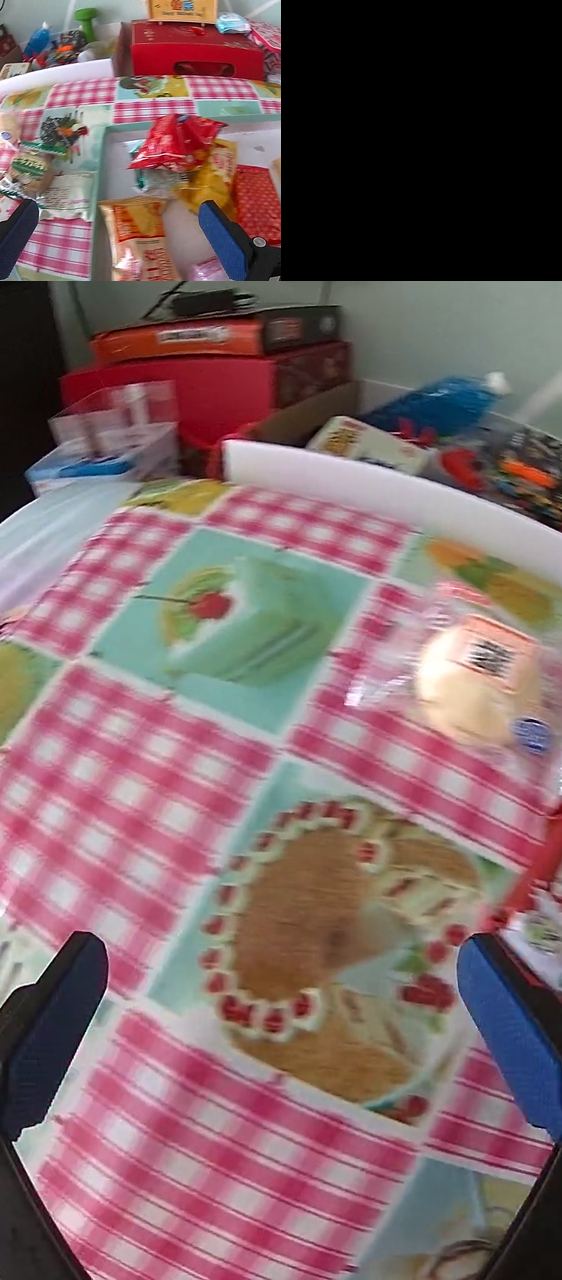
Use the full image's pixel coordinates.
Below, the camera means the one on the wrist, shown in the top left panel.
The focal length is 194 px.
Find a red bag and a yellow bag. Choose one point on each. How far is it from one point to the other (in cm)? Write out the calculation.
Red bag: at (176, 142), depth ≈ 14.2 cm
Yellow bag: at (213, 179), depth ≈ 15.0 cm
Offset in the image plane ≈ 5.0 cm
Depth offset = 15.0 - 14.2 = 0.8 cm
Distance = √(offset in the image plane² + depth offset²) = √(5.0² + 0.8²) = 5.1 cm
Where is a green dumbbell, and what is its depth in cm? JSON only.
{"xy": [87, 25], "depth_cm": 52.7}
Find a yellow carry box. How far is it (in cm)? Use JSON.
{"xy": [181, 1], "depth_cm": 39.9}
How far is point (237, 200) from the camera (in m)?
0.15
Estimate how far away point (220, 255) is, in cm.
7.0
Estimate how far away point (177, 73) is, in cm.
39.8
